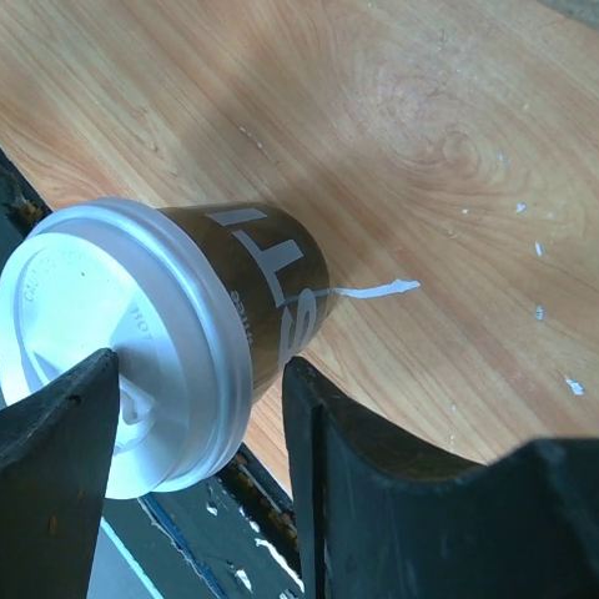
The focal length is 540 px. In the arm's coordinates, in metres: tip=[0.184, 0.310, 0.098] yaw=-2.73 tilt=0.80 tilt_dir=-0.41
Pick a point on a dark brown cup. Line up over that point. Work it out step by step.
Dark brown cup: pixel (258, 246)
Going straight down, the gripper lands at: (200, 361)
Error right in the picture ≈ -0.002 m
Error up in the picture ≈ 0.025 m
Picture right, in the arm's axes = (cos(yaw), sin(yaw)) = (cos(-2.73), sin(-2.73)) = (-0.916, -0.400)
Picture up, in the arm's axes = (-sin(yaw), cos(yaw)) = (0.400, -0.916)
Move = error right × picture right + error up × picture up = -0.002 × (-0.916, -0.400) + 0.025 × (0.400, -0.916) = (0.012, -0.022) m
Goal = tip + move = (0.184, 0.310) + (0.012, -0.022) = (0.196, 0.288) m
Length of the move = √(0.012² + (-0.022)²) = 0.025 m
Lined up before the move (within 0.02 m)? 0.025 ≥ 0.02, so no
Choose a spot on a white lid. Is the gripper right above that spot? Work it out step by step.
White lid: pixel (111, 286)
Going straight down, the gripper lands at: (200, 361)
Error right in the picture ≈ -0.011 m
Error up in the picture ≈ 0.024 m
Picture right, in the arm's axes = (cos(yaw), sin(yaw)) = (cos(-2.73), sin(-2.73)) = (-0.916, -0.400)
Picture up, in the arm's axes = (-sin(yaw), cos(yaw)) = (0.400, -0.916)
Move = error right × picture right + error up × picture up = -0.011 × (-0.916, -0.400) + 0.024 × (0.400, -0.916) = (0.020, -0.018) m
Goal = tip + move = (0.184, 0.310) + (0.020, -0.018) = (0.204, 0.292) m
Length of the move = √(0.020² + (-0.018)²) = 0.027 m
Lined up (within 0.02 m)? 0.027 ≥ 0.02, so no
